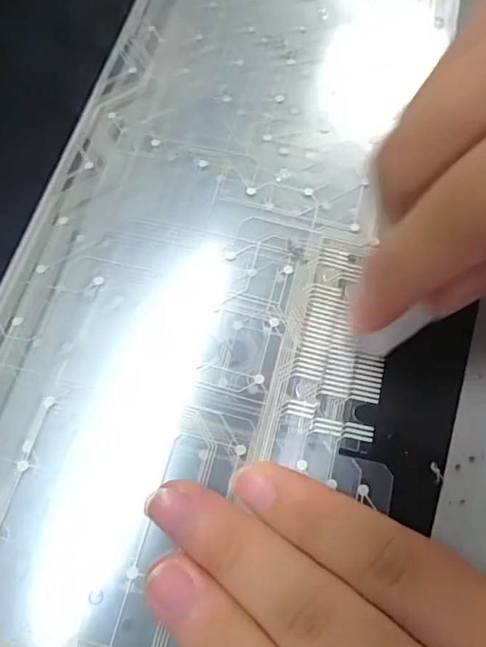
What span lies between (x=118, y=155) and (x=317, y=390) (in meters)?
0.107

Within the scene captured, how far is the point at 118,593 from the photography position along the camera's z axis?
0.122 metres

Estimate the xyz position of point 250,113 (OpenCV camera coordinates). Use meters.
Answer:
(0.003, -0.074, 0.186)

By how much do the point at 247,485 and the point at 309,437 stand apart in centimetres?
2.4

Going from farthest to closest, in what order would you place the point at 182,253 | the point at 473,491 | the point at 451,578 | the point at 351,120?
the point at 351,120 > the point at 182,253 > the point at 473,491 > the point at 451,578

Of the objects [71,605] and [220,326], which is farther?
[220,326]

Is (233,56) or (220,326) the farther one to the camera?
(233,56)

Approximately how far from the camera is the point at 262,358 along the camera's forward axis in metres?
0.148

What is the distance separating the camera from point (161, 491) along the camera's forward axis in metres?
0.122

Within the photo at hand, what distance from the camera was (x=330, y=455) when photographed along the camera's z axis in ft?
0.449

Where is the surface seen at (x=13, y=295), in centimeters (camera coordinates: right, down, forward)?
(-7.0, -0.8, 15.9)

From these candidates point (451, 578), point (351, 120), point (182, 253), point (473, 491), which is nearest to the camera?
point (451, 578)

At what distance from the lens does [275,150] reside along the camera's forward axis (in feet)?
0.588

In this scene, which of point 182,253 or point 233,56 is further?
point 233,56

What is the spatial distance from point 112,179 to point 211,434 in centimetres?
9.5

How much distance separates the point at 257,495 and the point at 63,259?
0.316ft

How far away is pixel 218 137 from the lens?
0.183m

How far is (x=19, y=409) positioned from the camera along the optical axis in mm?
142

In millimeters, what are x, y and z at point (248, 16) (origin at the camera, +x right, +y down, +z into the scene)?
(3, -120, 208)

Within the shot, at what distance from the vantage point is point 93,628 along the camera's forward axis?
11.9 cm

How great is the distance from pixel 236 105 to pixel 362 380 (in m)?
0.111

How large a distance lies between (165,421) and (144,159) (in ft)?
0.308

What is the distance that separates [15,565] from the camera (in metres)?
0.125
